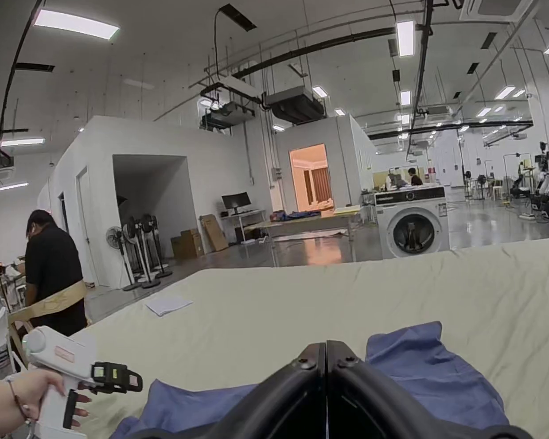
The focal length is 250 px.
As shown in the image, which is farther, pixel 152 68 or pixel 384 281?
pixel 152 68

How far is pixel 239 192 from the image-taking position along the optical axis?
7120mm

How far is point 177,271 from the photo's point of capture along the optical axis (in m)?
4.501

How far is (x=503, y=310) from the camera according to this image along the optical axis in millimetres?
394

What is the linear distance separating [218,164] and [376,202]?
5.360 meters

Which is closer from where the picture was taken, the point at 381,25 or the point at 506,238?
the point at 506,238

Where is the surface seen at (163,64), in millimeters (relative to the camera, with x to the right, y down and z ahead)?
(-3352, -4345, 5990)

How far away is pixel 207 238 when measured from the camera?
19.431ft

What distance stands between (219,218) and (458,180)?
7182 mm

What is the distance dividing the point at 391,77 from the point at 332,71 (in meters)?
2.110

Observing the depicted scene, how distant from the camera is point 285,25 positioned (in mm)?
5177

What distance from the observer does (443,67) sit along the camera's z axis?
6.322m

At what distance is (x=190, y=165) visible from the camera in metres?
5.807

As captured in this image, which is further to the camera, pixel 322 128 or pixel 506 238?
pixel 322 128

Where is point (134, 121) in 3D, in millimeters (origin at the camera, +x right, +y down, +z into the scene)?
(-2965, -1994, 4554)

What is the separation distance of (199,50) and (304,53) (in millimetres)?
3372

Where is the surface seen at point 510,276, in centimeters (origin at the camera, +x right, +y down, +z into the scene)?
(71.9, 17.0, 52.3)

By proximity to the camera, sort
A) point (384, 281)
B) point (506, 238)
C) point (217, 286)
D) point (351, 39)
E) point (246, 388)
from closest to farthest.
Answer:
point (246, 388) < point (384, 281) < point (217, 286) < point (506, 238) < point (351, 39)

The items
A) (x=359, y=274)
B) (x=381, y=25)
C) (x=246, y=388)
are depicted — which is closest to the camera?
(x=246, y=388)

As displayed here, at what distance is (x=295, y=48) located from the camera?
238.45 inches

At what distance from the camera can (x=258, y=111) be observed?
6.979 metres

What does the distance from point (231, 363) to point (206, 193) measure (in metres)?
5.925

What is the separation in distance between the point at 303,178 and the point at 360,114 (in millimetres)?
3667
